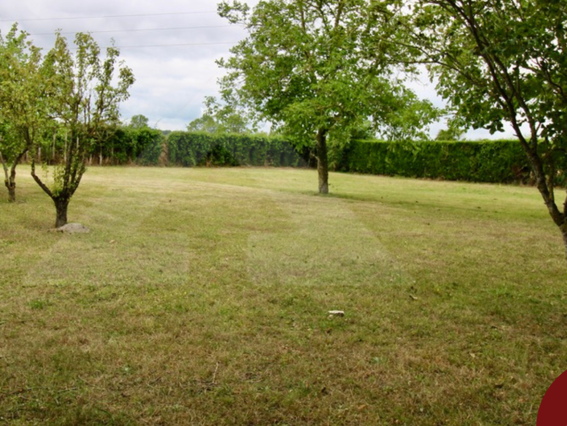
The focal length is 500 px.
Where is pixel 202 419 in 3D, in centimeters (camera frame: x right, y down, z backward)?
(-45, 110, -271)

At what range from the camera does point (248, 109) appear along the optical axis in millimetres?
16819

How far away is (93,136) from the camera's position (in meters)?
7.81

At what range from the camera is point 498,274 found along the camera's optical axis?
658cm

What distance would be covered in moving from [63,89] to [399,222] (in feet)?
23.1

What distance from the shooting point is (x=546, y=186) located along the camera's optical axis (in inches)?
180

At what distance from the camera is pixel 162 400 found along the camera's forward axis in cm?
286

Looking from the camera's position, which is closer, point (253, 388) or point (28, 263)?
point (253, 388)

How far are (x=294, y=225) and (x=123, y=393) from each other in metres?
6.75

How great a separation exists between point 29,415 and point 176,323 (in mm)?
1572

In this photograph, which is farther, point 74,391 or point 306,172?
point 306,172

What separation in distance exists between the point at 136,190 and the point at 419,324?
1149cm

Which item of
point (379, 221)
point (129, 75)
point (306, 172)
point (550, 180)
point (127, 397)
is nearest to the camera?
point (127, 397)

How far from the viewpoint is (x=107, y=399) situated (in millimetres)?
2800

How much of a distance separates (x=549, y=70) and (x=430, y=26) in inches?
48.1

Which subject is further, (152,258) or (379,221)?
(379,221)

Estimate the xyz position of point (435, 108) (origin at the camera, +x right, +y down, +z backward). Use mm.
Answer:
(3683, -2583, -12593)

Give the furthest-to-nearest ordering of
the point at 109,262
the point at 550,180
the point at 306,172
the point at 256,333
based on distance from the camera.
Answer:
the point at 306,172, the point at 109,262, the point at 550,180, the point at 256,333

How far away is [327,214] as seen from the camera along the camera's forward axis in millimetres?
11369

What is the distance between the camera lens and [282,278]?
571 centimetres

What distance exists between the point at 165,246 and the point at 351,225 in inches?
164

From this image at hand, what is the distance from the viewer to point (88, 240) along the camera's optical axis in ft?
23.2

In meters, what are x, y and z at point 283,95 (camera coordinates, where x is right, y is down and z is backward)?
(-0.02, -3.80, -15.81)
